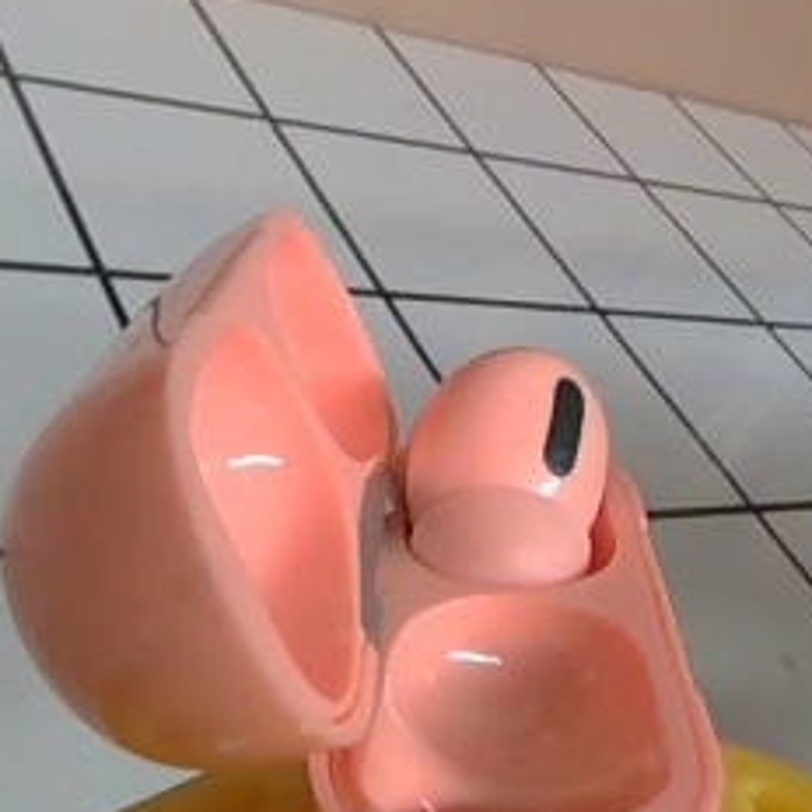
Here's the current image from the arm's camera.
If the earbud at (x=505, y=463) and the flipped-up lid were lined up directly in front of the lens without changing how far each is from it, which would be at least partly hidden, the earbud at (x=505, y=463) or the flipped-up lid?
a: the flipped-up lid
b: the earbud
b: the earbud
If you packed items into a bag while scanning the picture left to right, would the earbud at (x=505, y=463) go in after the flipped-up lid?
a: yes
b: no
a: yes
Seen from the camera, does reaching the earbud at (x=505, y=463) from its right put the hand between the flipped-up lid and the earbud at (x=505, y=463)?
a: yes
b: no
b: no
